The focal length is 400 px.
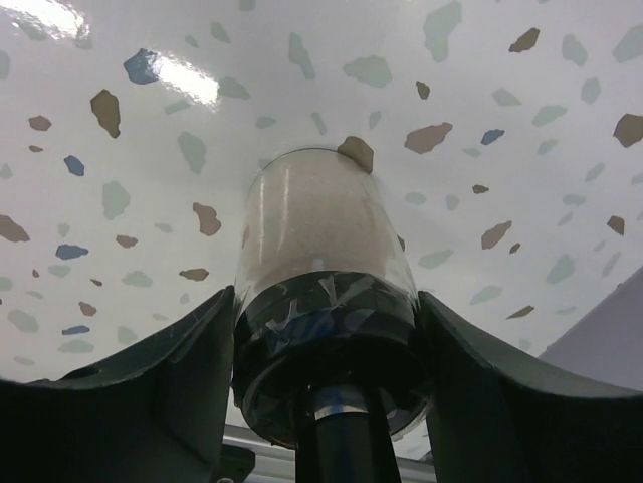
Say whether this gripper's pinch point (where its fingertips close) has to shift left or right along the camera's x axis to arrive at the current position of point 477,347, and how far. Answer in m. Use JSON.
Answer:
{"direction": "right", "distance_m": 0.034}

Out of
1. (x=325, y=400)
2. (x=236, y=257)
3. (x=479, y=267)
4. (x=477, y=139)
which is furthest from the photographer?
(x=479, y=267)

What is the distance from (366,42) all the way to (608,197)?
0.524 ft

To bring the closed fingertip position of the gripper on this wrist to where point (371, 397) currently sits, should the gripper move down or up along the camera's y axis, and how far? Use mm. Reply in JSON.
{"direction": "down", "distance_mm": 21}

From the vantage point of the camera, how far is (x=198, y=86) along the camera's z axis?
6.37 inches

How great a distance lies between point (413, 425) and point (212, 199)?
0.13 meters

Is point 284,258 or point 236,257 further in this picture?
point 236,257

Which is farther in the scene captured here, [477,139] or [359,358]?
[477,139]

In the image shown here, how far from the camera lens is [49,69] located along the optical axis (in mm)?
153

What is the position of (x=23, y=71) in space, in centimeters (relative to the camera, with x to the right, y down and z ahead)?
(-11.9, -6.8, 15.2)

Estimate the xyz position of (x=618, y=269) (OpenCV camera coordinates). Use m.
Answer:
(0.184, 0.014, 0.248)

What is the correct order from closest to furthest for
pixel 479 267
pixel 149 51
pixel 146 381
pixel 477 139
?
pixel 146 381
pixel 149 51
pixel 477 139
pixel 479 267

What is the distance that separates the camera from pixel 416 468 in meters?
0.37

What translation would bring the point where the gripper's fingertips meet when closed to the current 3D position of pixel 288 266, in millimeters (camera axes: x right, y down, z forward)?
(-11, -12, -25)

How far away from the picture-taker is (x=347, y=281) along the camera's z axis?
0.12 meters

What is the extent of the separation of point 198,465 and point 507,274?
0.20 meters

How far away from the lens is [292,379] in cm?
10.3

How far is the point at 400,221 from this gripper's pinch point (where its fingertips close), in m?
0.08

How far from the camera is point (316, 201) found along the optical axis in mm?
149

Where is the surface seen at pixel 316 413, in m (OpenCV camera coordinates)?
(-0.003, 0.041, 0.097)

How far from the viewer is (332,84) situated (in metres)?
0.17

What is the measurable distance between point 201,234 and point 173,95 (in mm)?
69

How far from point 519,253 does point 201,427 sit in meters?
0.20

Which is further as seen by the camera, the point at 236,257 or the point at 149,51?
the point at 236,257

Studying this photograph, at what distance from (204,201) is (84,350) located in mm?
134

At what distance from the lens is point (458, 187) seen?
20.2 cm

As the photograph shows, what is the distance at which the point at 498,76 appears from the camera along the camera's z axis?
0.17m
